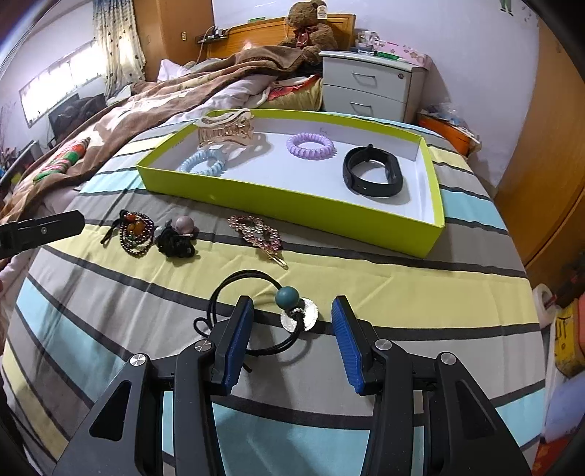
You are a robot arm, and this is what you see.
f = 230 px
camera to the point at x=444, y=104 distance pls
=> 76.8 centimeters
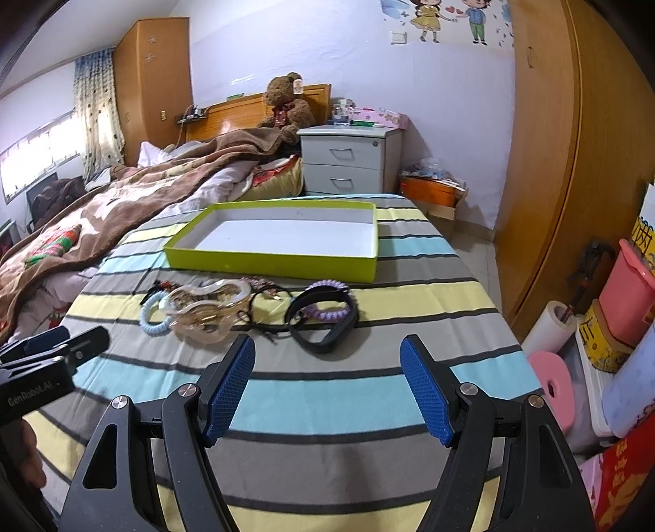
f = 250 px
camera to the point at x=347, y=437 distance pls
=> 14.3 centimeters
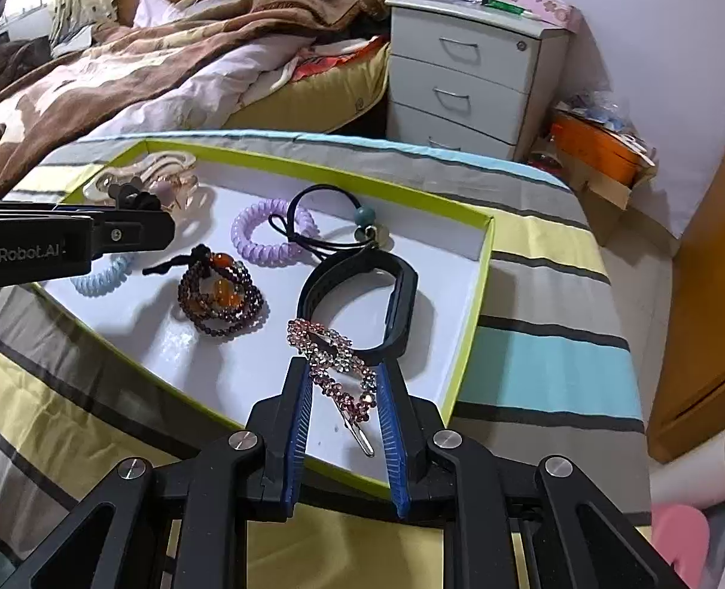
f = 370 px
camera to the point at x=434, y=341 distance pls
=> 17.7 centimeters
